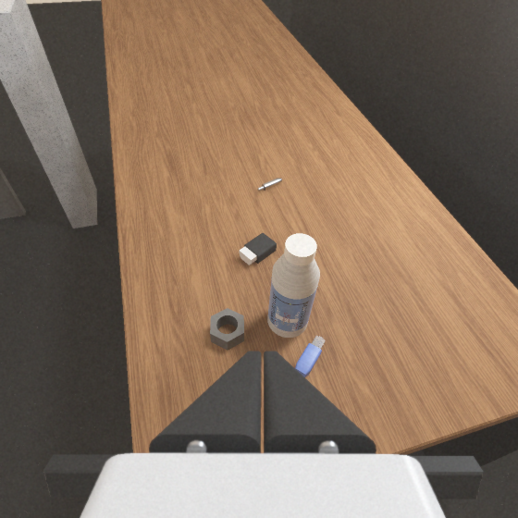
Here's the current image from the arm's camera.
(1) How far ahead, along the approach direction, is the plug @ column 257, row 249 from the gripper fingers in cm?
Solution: 35.5cm
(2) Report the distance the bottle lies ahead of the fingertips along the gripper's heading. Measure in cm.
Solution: 21.1cm
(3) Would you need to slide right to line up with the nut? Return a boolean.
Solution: False
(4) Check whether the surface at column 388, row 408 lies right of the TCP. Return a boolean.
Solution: True
